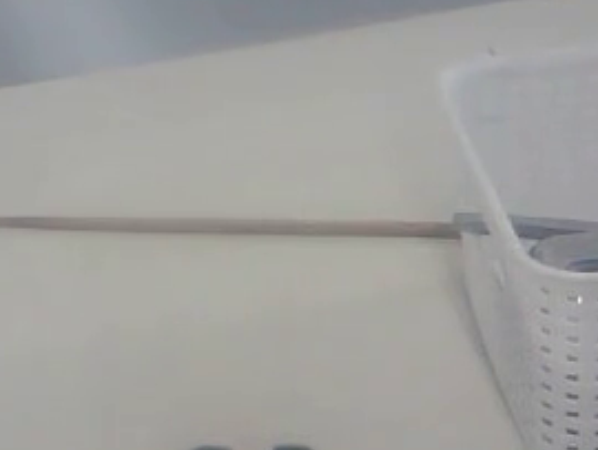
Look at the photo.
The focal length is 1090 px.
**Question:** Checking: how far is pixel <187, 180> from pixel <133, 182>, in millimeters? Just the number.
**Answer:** 30

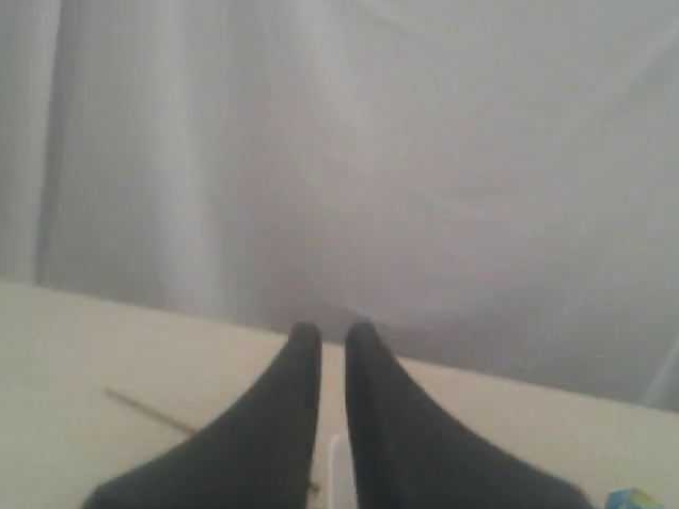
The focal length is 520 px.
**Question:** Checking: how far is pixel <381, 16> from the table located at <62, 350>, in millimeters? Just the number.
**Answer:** 567

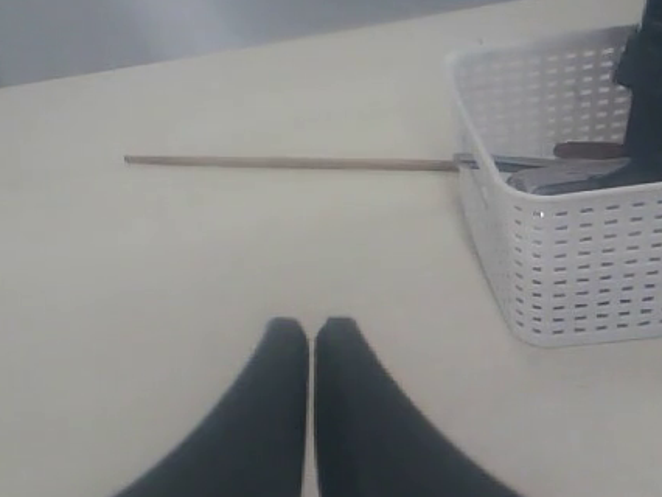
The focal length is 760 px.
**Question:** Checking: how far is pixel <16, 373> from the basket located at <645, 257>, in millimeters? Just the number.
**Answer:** 286

